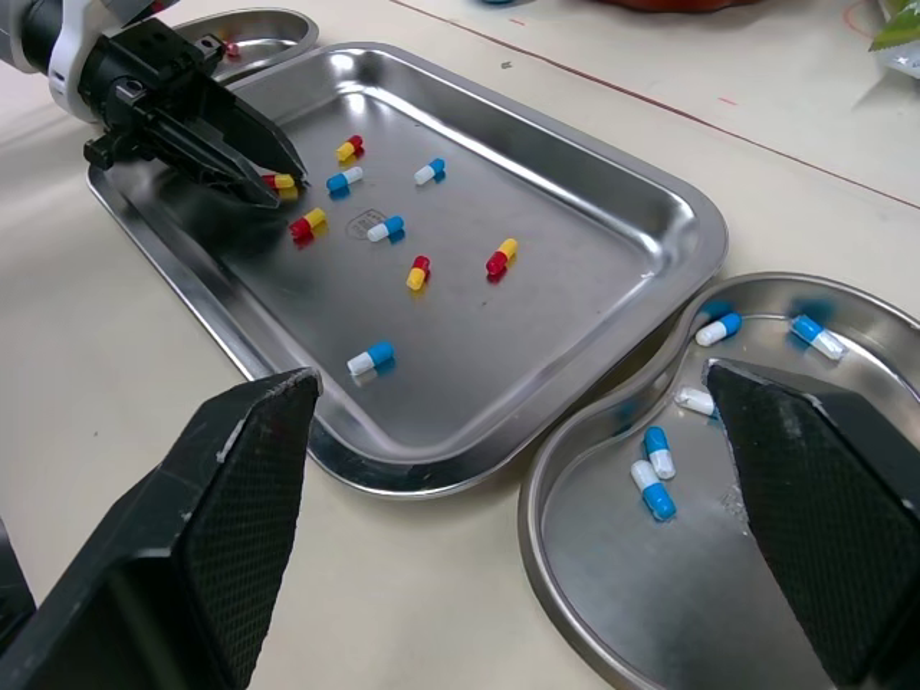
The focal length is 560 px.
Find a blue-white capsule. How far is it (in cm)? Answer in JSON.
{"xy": [726, 327], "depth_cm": 22.6}
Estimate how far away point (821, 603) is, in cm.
7.2
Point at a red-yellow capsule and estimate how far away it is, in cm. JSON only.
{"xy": [302, 229], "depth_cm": 29.1}
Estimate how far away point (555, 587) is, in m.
0.154
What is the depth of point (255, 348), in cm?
21.8
